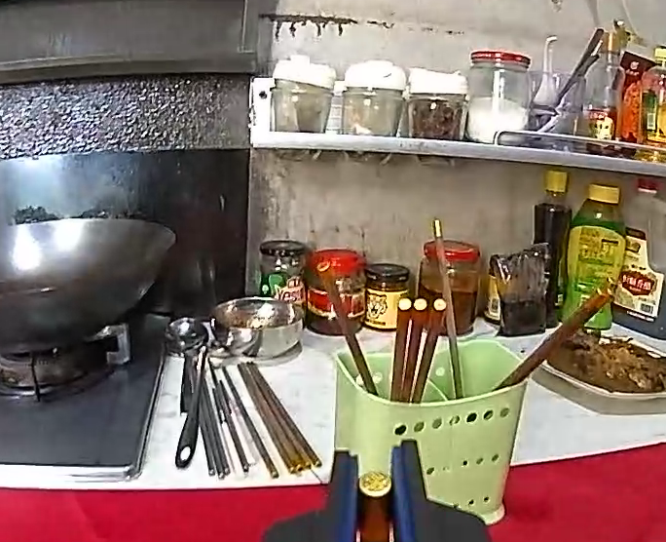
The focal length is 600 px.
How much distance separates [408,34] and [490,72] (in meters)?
0.14

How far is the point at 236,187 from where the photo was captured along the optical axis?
34.28 inches

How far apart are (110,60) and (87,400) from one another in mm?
453

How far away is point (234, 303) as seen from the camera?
823 mm

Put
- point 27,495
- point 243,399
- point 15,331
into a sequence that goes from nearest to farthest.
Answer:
point 27,495, point 15,331, point 243,399

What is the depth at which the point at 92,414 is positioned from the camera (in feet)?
1.95

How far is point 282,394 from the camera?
69.3cm

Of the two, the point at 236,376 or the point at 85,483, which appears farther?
the point at 236,376

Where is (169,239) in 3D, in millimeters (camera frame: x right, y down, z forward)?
(-197, -40, 711)

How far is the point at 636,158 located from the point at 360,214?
0.44 metres

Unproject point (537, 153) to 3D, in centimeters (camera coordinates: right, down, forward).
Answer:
(28.1, -16.6, 79.0)

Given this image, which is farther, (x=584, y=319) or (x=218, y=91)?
(x=218, y=91)

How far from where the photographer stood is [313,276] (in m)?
0.87

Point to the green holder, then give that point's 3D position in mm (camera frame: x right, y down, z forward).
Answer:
(434,414), at (71, 100, 409)

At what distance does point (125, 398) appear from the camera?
0.64 meters

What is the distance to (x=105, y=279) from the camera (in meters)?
0.57

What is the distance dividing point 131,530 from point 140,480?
79 millimetres

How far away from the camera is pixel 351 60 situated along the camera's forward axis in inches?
33.47
